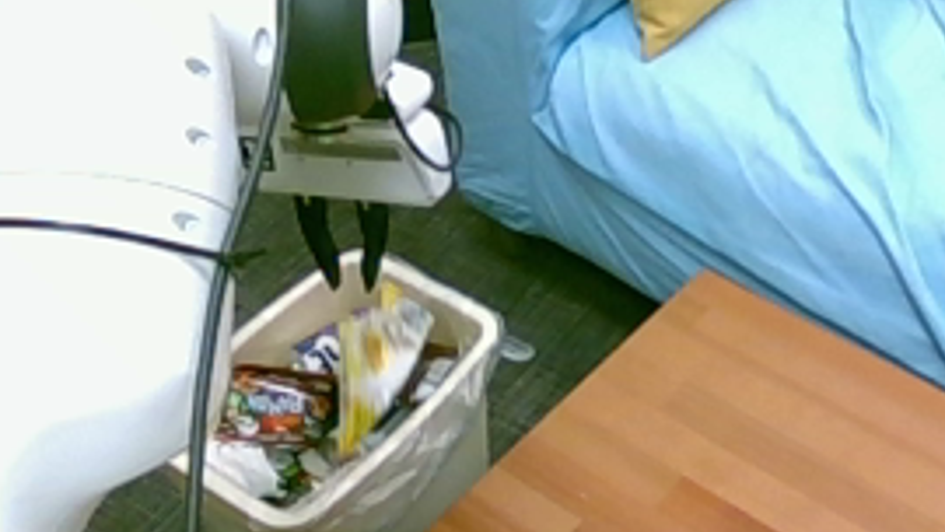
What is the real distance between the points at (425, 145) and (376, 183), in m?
0.064
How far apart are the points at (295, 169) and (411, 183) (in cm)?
10.9
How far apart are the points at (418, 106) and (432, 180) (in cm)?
6.2
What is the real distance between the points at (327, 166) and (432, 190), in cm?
9.8
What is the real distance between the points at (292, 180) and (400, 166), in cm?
10.9
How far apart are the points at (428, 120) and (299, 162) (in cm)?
12.4
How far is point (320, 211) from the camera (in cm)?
120.1
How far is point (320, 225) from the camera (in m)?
1.210
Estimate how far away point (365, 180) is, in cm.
116.0
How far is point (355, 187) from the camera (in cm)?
116.7
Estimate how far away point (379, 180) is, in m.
1.156
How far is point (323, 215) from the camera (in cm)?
120.2
